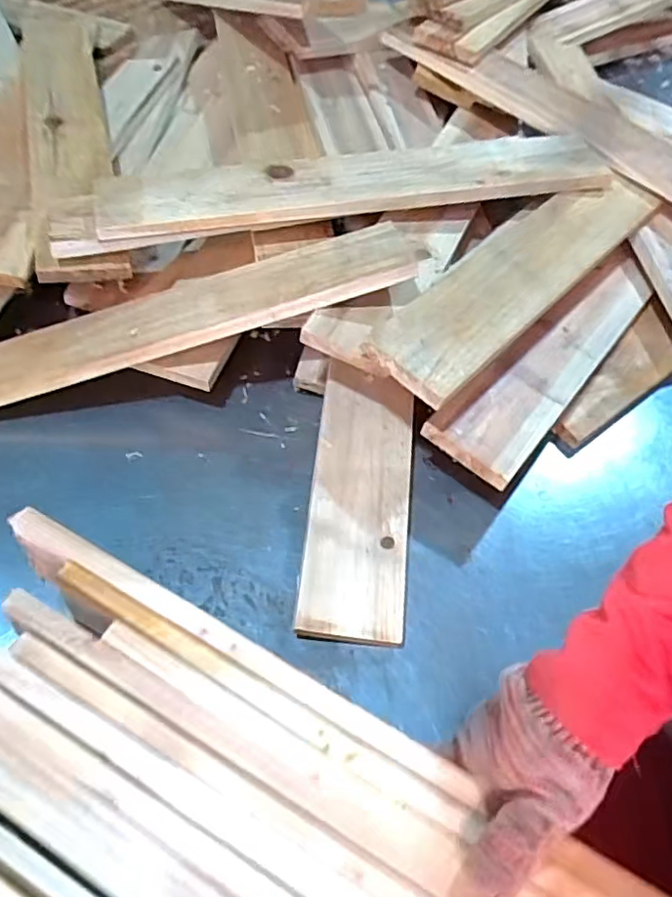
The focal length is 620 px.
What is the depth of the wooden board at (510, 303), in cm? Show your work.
Opposite edges: (395, 379), (620, 180)
True span ≈ 26.8 cm
Span in the image = sqrt((620 - 395)^2 + (379 - 180)^2) = 300 px
Distance from the camera = focal length * true span / span in the image = 620 * 26.8 / 300 = 55.4 cm
